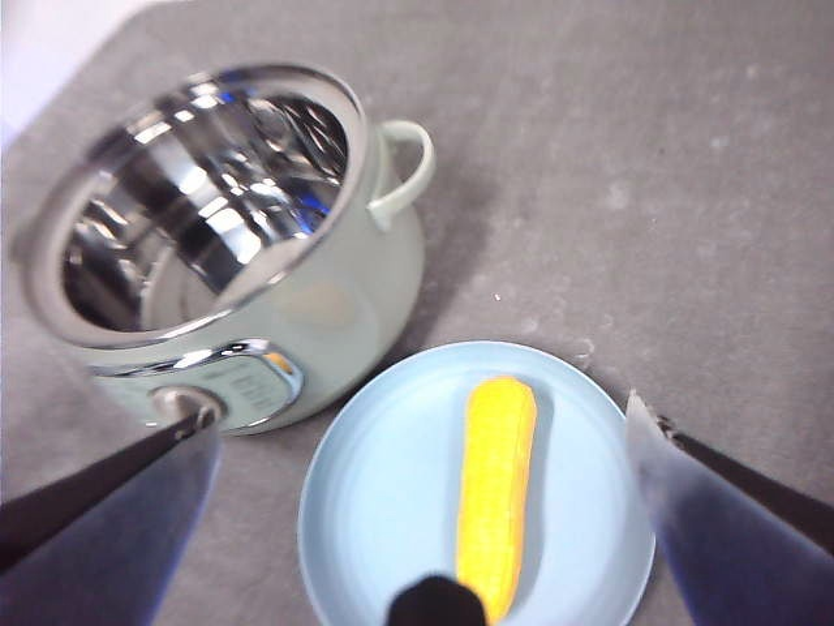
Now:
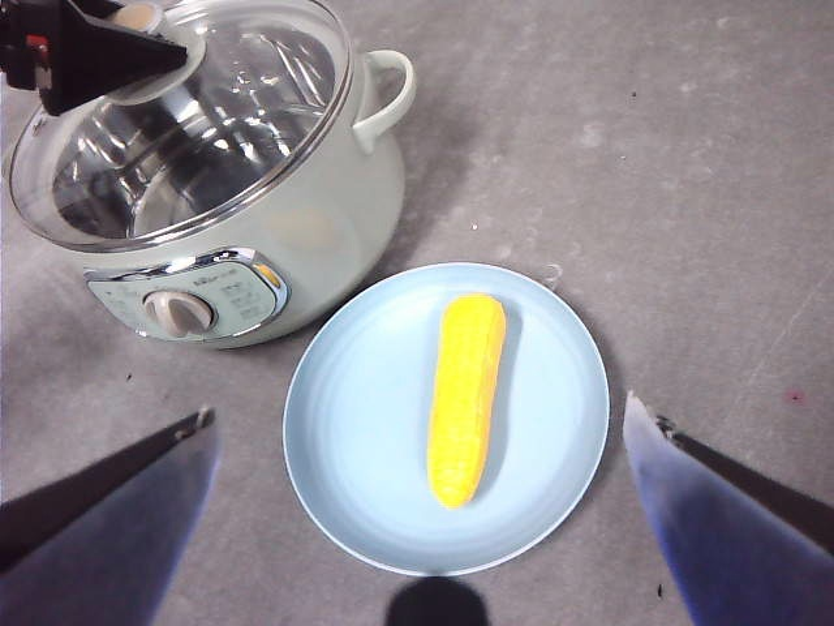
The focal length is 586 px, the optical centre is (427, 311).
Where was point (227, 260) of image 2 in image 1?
[238, 353]
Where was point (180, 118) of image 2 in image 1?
[186, 187]
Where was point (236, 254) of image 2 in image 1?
[247, 347]
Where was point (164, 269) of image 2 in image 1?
[173, 364]
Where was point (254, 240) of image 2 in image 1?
[266, 330]
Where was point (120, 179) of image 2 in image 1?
[125, 259]
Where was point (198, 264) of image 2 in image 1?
[208, 358]
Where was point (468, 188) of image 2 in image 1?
[489, 254]
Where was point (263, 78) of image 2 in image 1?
[274, 145]
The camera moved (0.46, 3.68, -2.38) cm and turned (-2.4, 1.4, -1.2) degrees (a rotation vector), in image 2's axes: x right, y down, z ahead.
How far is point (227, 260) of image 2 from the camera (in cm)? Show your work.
In image 1: (238, 353)
Lens distortion: small
With the camera's turn undone = (238, 353) rotated by (2.4, -1.4, 1.2) degrees = (222, 324)
Parallax in y = 324 - 260 = 64 px
Pixels from centre = 324 - 311 = 13 px
Depth = (focal length * move down - pixels from centre * move ahead) / parallax = (586 * 3.68 - 13 * (-2.38)) / 64 = (2156.48 - (-30.94)) / 64 = 2187.42 / 64 = 34.2 cm
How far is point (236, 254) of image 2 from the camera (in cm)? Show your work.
In image 1: (247, 347)
Lens distortion: small
With the camera's turn undone = (247, 347) rotated by (2.4, -1.4, 1.2) degrees = (231, 319)
Parallax in y = 319 - 254 = 65 px
Pixels from centre = 319 - 311 = 8 px
Depth = (focal length * move down - pixels from centre * move ahead) / parallax = (586 * 3.68 - 8 * (-2.38)) / 65 = (2156.48 - (-19.04)) / 65 = 2175.52 / 65 = 33.5 cm
